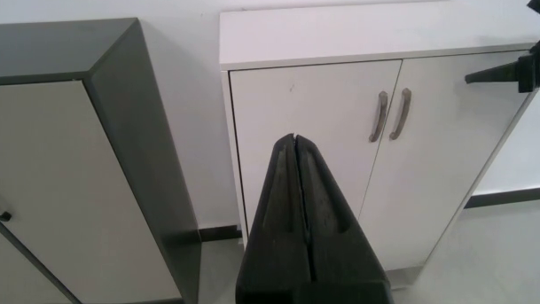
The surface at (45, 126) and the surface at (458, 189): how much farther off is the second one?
~29.1 cm
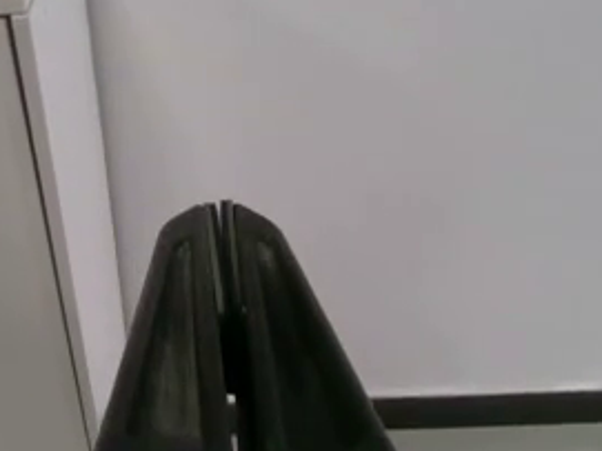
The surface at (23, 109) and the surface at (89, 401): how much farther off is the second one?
~23.2 cm
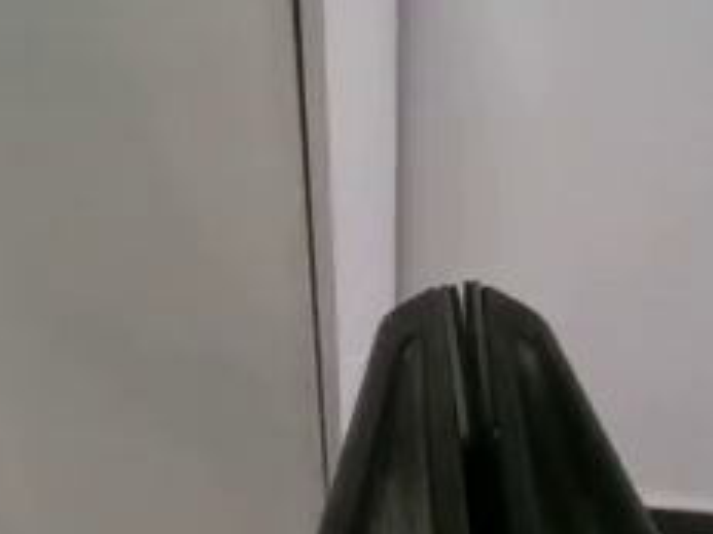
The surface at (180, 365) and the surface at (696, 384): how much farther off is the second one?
~31.9 cm
